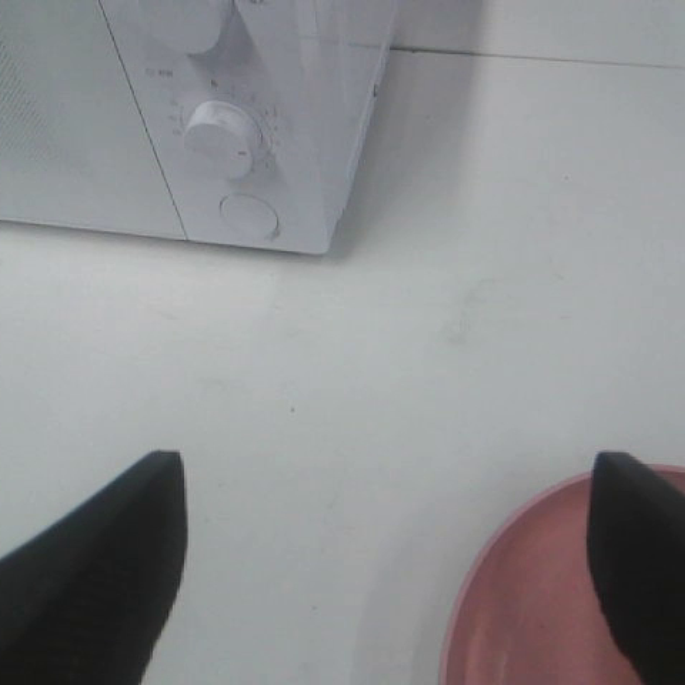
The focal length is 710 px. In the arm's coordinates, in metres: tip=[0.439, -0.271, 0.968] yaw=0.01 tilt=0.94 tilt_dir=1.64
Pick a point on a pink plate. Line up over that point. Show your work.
Pink plate: pixel (527, 624)
Where the gripper would land: (421, 665)
Error right in the image ≈ 0.046 m
Error up in the image ≈ 0.015 m
Image right, in the arm's axes = (cos(yaw), sin(yaw)) = (cos(0.01), sin(0.01)) = (1.000, 0.010)
Image up, in the arm's axes = (-sin(yaw), cos(yaw)) = (-0.010, 1.000)
Move = error right × image right + error up × image up = 0.046 × (1.000, 0.010) + 0.015 × (-0.010, 1.000) = (0.046, 0.015) m
Target = tip + move = (0.439, -0.271) + (0.046, 0.015) = (0.485, -0.256) m
Length of the move = √(0.046² + 0.015²) = 0.048 m
Lined up before the move (within 0.02 m)? 0.048 ≥ 0.02, so no
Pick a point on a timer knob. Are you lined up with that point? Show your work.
Timer knob: pixel (187, 27)
Where the gripper would land: (421, 665)
Error right in the image ≈ -0.090 m
Error up in the image ≈ 0.235 m
Image right, in the arm's axes = (cos(yaw), sin(yaw)) = (cos(0.01), sin(0.01)) = (1.000, 0.010)
Image up, in the arm's axes = (-sin(yaw), cos(yaw)) = (-0.010, 1.000)
Move = error right × image right + error up × image up = -0.090 × (1.000, 0.010) + 0.235 × (-0.010, 1.000) = (-0.092, 0.234) m
Target = tip + move = (0.439, -0.271) + (-0.092, 0.234) = (0.347, -0.037) m
Length of the move = √((-0.092)² + 0.234²) = 0.251 m
Lined up (within 0.02 m)? 0.251 ≥ 0.02, so no
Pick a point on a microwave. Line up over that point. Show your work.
Microwave: pixel (181, 120)
Where the gripper would land: (421, 665)
Error right in the image ≈ -0.113 m
Error up in the image ≈ 0.246 m
Image right, in the arm's axes = (cos(yaw), sin(yaw)) = (cos(0.01), sin(0.01)) = (1.000, 0.010)
Image up, in the arm's axes = (-sin(yaw), cos(yaw)) = (-0.010, 1.000)
Move = error right × image right + error up × image up = -0.113 × (1.000, 0.010) + 0.246 × (-0.010, 1.000) = (-0.115, 0.245) m
Target = tip + move = (0.439, -0.271) + (-0.115, 0.245) = (0.324, -0.026) m
Length of the move = √((-0.115)² + 0.245²) = 0.271 m
Lined up before the move (within 0.02 m)? 0.271 ≥ 0.02, so no
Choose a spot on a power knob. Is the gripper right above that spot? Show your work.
Power knob: pixel (223, 136)
Where the gripper would land: (421, 665)
Error right in the image ≈ -0.088 m
Error up in the image ≈ 0.228 m
Image right, in the arm's axes = (cos(yaw), sin(yaw)) = (cos(0.01), sin(0.01)) = (1.000, 0.010)
Image up, in the arm's axes = (-sin(yaw), cos(yaw)) = (-0.010, 1.000)
Move = error right × image right + error up × image up = -0.088 × (1.000, 0.010) + 0.228 × (-0.010, 1.000) = (-0.090, 0.227) m
Target = tip + move = (0.439, -0.271) + (-0.090, 0.227) = (0.349, -0.044) m
Length of the move = √((-0.090)² + 0.227²) = 0.244 m
Lined up (within 0.02 m)? 0.244 ≥ 0.02, so no
